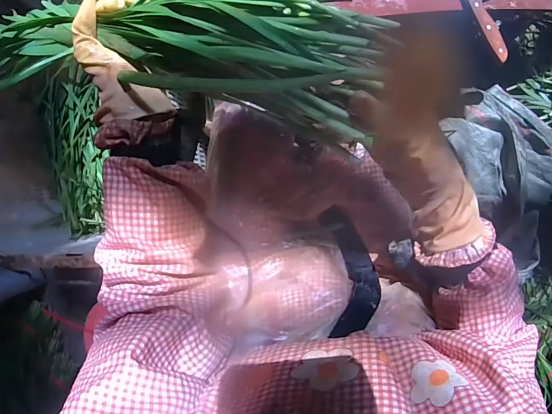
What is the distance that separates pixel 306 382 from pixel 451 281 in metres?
0.186

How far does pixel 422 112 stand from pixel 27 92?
823mm

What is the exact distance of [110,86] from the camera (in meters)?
0.303

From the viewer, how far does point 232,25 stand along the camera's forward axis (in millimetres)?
263

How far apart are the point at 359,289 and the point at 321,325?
5.3 centimetres

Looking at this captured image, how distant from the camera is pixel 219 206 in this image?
1.570 feet

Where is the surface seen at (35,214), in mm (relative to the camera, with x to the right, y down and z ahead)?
(-540, 29, 723)

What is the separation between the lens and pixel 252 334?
14.73 inches

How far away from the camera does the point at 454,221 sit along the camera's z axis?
303mm

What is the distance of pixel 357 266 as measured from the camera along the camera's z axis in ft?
1.437

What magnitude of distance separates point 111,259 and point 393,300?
0.281 m

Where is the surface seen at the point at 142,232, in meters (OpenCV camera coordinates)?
(-0.120, 0.024, 0.324)

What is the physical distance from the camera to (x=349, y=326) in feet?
1.160

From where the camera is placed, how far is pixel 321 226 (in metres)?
0.460

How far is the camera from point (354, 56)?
28.0 centimetres

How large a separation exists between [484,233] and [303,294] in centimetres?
19.2

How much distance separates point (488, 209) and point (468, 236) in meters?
0.380

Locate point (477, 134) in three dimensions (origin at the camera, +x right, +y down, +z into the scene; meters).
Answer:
(0.334, -0.109, 0.544)
